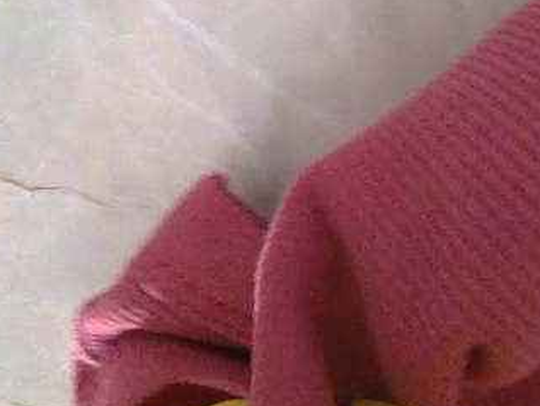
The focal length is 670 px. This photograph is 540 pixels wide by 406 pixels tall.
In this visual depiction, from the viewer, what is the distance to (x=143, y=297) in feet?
0.353

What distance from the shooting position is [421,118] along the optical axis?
0.088 metres

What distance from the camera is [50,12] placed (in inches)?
4.79

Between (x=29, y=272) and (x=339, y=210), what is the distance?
0.081 metres

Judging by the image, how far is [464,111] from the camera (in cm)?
8.6

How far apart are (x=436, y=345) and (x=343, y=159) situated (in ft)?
0.088

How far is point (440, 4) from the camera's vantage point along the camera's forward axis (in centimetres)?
10.9

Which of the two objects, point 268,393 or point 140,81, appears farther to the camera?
point 140,81

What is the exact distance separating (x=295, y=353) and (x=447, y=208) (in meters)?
0.026

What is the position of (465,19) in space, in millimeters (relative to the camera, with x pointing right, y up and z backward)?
(33, 30, -109)

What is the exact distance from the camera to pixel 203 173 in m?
0.126

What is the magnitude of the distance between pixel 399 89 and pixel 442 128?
0.030 m

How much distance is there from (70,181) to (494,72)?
0.083 metres

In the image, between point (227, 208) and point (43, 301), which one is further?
point (43, 301)

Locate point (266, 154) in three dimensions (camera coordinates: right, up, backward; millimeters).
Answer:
(0, 9, -123)

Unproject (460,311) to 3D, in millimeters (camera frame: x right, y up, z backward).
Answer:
(24, -14, -85)

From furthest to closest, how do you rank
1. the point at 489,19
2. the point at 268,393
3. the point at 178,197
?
the point at 178,197, the point at 489,19, the point at 268,393

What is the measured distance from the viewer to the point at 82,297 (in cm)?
14.0

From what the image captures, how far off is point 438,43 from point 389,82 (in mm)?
11

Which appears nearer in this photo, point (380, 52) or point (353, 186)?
point (353, 186)

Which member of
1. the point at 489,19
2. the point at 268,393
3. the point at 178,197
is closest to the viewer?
the point at 268,393

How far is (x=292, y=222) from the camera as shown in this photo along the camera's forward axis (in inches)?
3.41

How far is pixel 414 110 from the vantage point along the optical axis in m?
0.089
